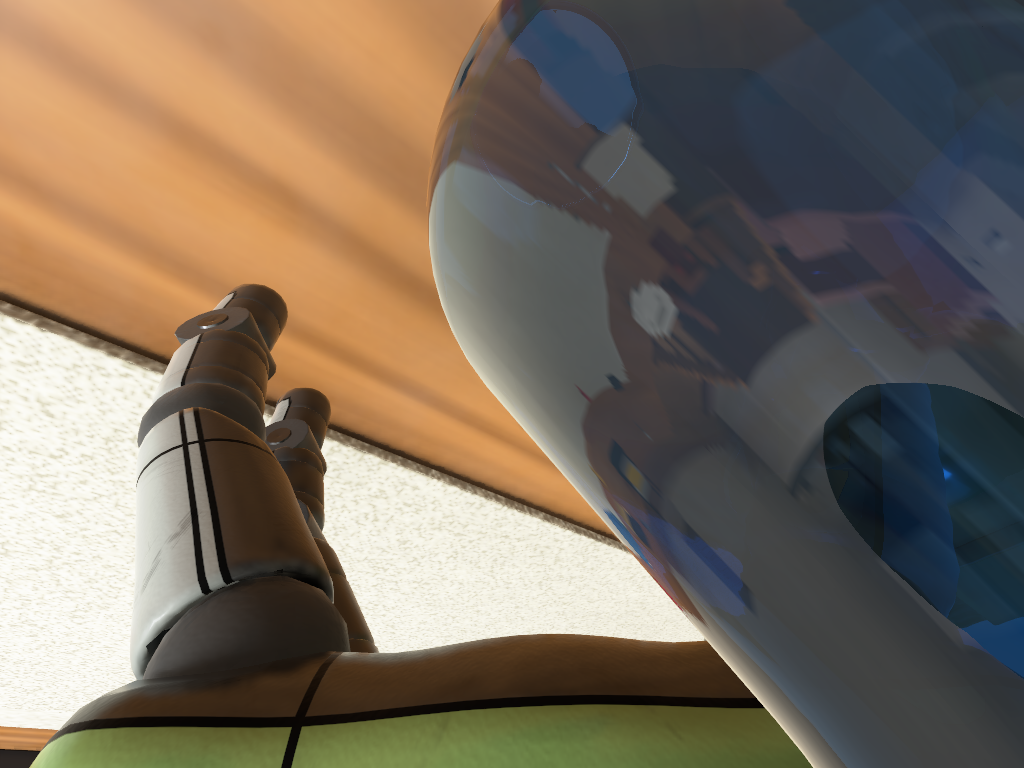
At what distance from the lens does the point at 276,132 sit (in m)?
0.164

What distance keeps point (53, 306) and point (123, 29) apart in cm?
13.0

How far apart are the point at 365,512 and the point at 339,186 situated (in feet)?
0.691

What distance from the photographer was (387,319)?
218 millimetres

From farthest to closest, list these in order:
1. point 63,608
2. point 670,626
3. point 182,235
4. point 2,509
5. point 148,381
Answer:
1. point 670,626
2. point 63,608
3. point 2,509
4. point 148,381
5. point 182,235

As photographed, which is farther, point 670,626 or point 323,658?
point 670,626

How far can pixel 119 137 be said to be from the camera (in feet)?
0.527

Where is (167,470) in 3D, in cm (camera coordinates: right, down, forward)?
(-4.7, 1.2, 6.0)

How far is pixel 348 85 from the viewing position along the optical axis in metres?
0.156

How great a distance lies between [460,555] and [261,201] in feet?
0.906

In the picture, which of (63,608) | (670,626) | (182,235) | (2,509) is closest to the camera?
(182,235)

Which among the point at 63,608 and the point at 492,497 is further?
the point at 63,608

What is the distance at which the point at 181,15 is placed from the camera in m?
0.141

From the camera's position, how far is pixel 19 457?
24.2cm

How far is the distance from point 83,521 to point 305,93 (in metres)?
0.307

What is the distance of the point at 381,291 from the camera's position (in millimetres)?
208

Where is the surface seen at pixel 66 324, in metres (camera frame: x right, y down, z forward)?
(-0.211, -0.028, 0.207)

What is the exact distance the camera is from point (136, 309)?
20.5 cm

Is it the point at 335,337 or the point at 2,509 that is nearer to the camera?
the point at 335,337

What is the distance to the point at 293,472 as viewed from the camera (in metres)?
0.112

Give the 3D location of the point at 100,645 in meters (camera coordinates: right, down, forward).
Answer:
(-0.375, 0.238, 0.398)

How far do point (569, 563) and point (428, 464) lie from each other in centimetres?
16.2

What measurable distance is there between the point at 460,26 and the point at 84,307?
20.7cm
